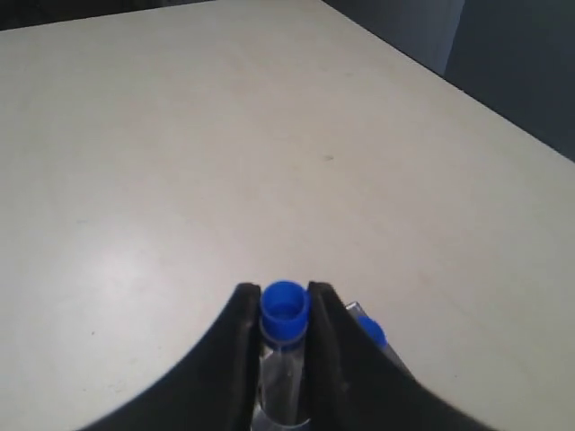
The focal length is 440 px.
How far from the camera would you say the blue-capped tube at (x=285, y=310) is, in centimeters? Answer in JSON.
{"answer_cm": 10.7}
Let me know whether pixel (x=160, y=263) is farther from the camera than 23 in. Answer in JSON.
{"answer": false}
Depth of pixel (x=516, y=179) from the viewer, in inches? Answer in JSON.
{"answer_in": 15.1}
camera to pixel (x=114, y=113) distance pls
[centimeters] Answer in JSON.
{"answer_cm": 44.1}
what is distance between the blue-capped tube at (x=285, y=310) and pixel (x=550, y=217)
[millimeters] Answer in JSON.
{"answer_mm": 319}
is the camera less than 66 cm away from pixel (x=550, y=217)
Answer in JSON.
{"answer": true}
